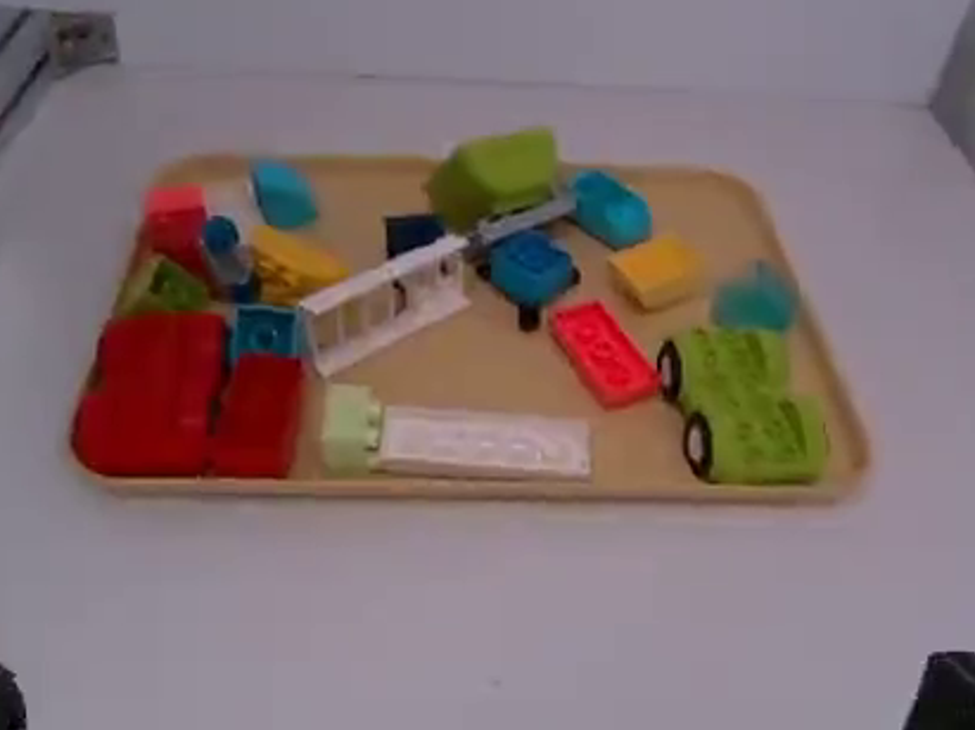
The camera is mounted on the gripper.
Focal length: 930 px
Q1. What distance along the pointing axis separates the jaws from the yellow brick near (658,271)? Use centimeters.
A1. approximately 41.7 centimetres

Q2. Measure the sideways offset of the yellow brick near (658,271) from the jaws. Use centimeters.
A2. right: 10.4 centimetres

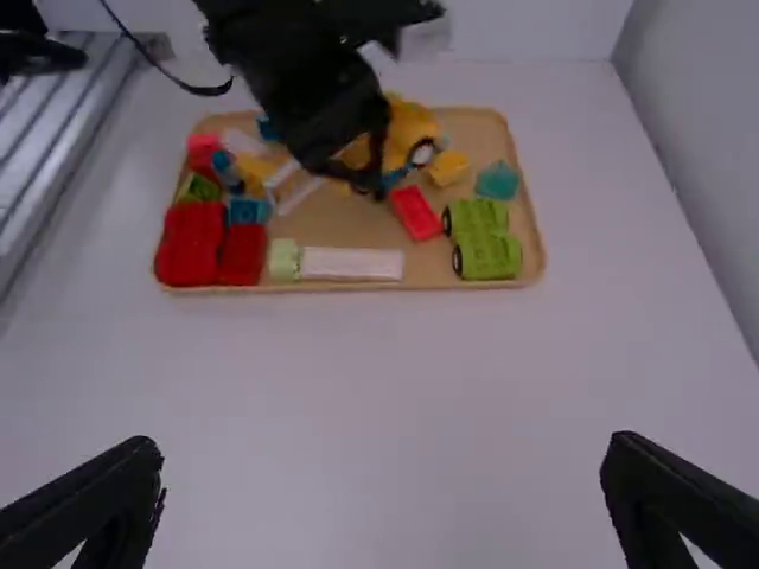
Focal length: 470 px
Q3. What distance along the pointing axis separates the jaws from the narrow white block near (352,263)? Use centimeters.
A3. approximately 33.5 centimetres

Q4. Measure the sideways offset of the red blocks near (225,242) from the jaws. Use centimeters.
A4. left: 15.0 centimetres

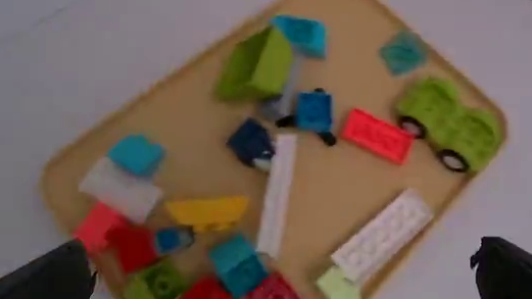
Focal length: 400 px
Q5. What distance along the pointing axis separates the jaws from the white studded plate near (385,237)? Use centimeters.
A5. approximately 19.0 centimetres

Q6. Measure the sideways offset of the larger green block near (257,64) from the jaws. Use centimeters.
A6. left: 2.3 centimetres

